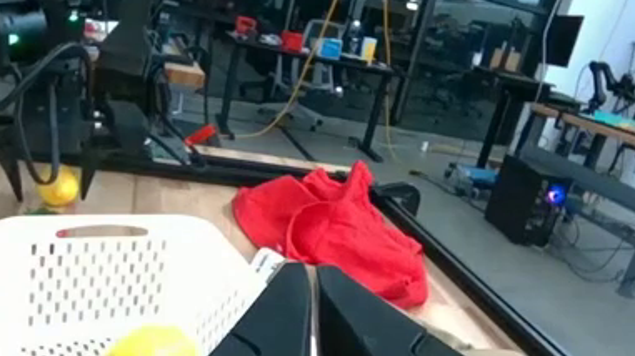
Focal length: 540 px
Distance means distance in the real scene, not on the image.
Q: Between the point at [385, 152] and the point at [612, 182], what's the distance?
A: about 1.93 m
Q: How much distance separates the camera from the point at [612, 182]?
A: about 3.55 m
Q: Could you estimate how far the point at [550, 70] is from the camera?
A: about 4.00 m
Q: Give me the depth of the point at [314, 108].
A: about 4.87 m
Q: I'd like to know which is nearer the camera: the point at [465, 125] or the point at [630, 98].
A: the point at [630, 98]
Q: how far the point at [314, 108] from the point at [630, 98]
A: about 2.38 m
Q: I'd like the distance from the camera to the point at [595, 113].
A: about 3.65 m
Q: Depth to the point at [385, 152], please.
A: about 5.01 m
